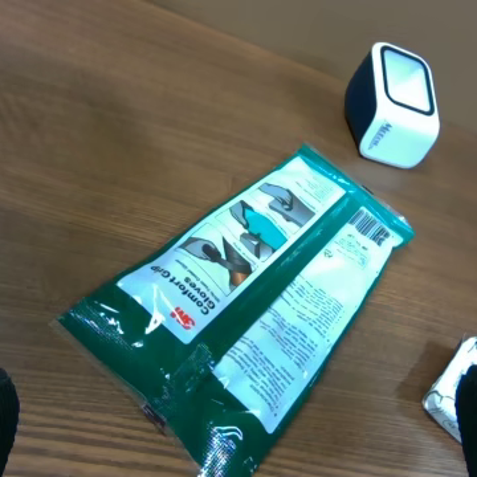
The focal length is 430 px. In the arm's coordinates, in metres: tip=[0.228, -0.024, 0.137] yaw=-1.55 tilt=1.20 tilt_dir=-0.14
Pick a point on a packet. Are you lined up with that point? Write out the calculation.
Packet: pixel (213, 326)
Going straight down, the gripper lands: below the picture
Gap right in the picture ≈ 0.040 m
Gap up in the picture ≈ 0.097 m
Picture right, in the arm's axes = (cos(yaw), sin(yaw)) = (cos(-1.55), sin(-1.55)) = (0.021, -1.000)
Picture up, in the arm's axes = (-sin(yaw), cos(yaw)) = (1.000, 0.021)
Move = gap right · picture right + gap up · picture up = 0.040 · (0.021, -1.000) + 0.097 · (1.000, 0.021) = (0.098, -0.038) m
New position = tip + move = (0.228, -0.024) + (0.098, -0.038) = (0.326, -0.062) m
Length of the move = √(0.098² + (-0.038)²) = 0.105 m
Lined up (within 0.02 m)? 0.105 ≥ 0.02, so no
